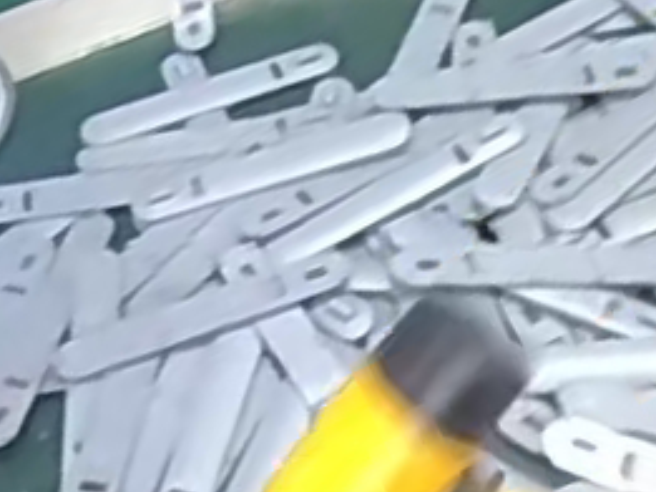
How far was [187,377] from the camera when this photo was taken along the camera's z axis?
1.429 feet

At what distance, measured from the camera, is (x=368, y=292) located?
447mm

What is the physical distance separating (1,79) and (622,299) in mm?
223

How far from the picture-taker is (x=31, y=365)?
1.452 ft

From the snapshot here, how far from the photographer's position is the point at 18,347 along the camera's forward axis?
448 millimetres

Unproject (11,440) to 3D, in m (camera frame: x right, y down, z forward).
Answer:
(-0.096, 0.059, 0.429)

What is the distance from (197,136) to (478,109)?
9.7cm

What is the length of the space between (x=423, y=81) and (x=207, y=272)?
10.7 centimetres

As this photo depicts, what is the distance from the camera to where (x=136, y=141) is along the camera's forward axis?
50.0 cm

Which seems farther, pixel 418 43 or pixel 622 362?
pixel 418 43

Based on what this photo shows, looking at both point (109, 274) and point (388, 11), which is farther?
point (388, 11)

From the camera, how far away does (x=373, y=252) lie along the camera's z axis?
1.486ft

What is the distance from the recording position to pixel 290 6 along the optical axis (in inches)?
20.95

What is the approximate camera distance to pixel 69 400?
43.5cm

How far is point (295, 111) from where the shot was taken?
0.493 m

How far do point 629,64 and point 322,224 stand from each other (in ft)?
0.391

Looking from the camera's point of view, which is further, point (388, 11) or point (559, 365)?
point (388, 11)

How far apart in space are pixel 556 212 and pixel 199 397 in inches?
4.94

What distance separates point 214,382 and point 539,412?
97 millimetres

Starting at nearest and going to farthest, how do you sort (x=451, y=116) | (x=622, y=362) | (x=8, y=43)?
(x=622, y=362)
(x=451, y=116)
(x=8, y=43)

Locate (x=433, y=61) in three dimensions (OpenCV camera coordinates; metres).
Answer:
(0.037, -0.065, 0.505)

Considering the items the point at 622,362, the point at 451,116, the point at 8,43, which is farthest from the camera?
the point at 8,43

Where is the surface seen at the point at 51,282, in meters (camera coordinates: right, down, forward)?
(-0.090, 0.012, 0.464)
